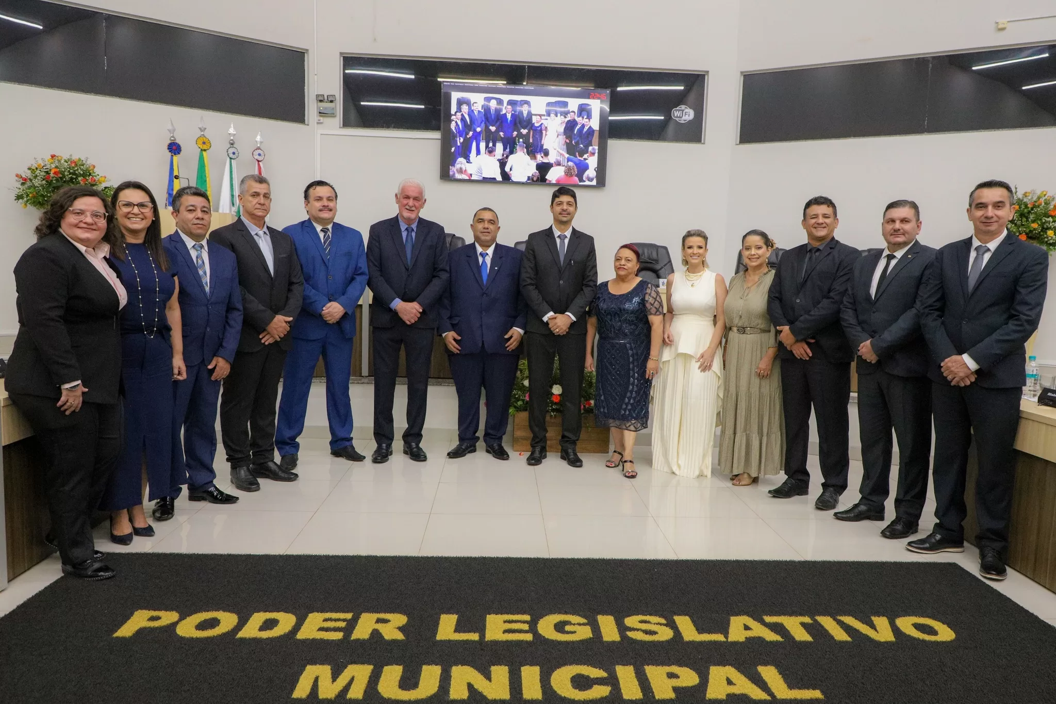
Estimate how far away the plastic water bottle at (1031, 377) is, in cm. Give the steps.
Opposite edges: (1035, 355), (1030, 400)
Actual size ≈ 24.2 cm
Apparent size = sqrt((1035 - 1030)^2 + (400 - 355)^2) = 45 px
Focal length ≈ 670 px
Depth = focal length * actual size / apparent size = 670 * 24.2 / 45 = 360.3 cm
